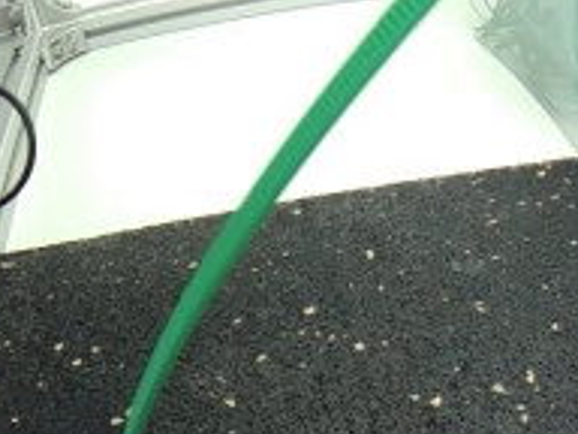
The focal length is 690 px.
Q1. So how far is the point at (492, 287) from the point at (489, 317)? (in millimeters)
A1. About 22 millimeters.

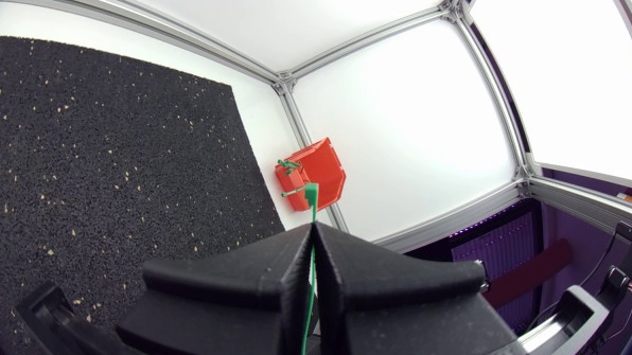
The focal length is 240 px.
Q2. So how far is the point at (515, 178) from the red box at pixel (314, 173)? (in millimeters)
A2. About 758 millimeters.

